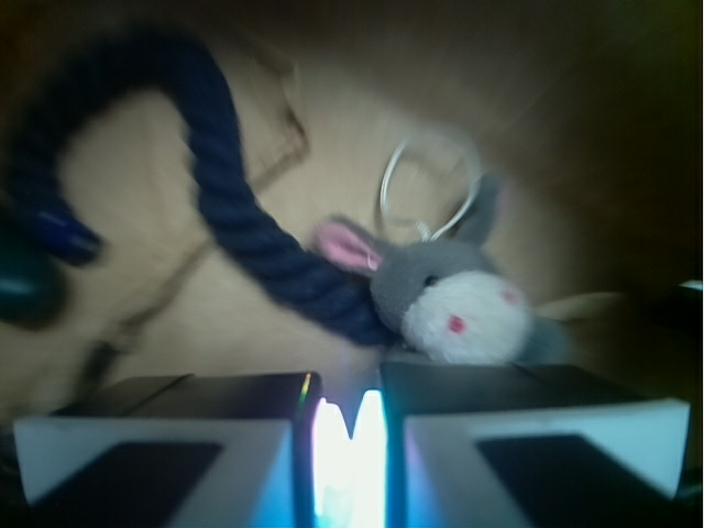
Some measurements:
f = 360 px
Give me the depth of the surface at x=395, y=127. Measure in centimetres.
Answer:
13.1cm
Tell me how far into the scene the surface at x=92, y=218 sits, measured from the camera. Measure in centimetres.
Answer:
11.5cm
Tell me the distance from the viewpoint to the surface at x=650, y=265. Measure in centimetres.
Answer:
12.0cm
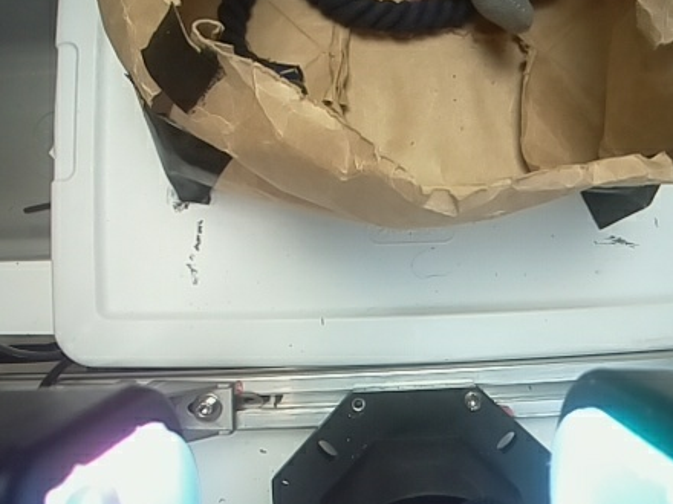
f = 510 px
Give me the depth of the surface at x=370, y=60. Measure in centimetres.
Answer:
28.7cm
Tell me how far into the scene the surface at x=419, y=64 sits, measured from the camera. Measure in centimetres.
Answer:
28.7cm
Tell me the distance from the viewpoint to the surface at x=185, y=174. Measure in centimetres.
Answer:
26.6cm
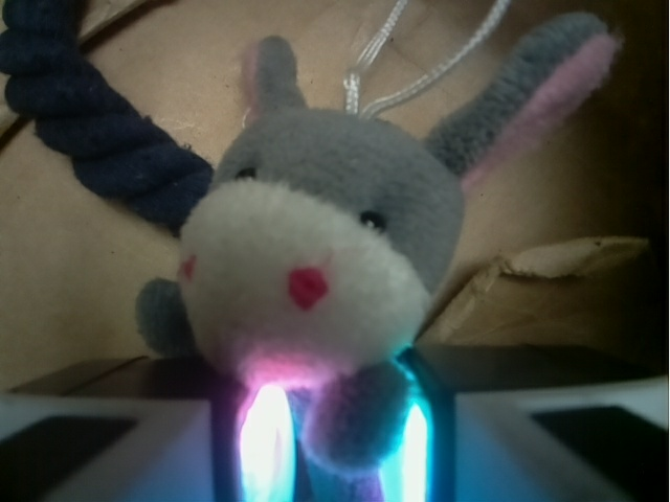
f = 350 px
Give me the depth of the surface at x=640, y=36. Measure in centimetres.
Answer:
6.1cm
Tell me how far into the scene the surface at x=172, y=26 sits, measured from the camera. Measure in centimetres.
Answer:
7.5cm
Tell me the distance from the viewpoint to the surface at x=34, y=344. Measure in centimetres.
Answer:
7.2cm
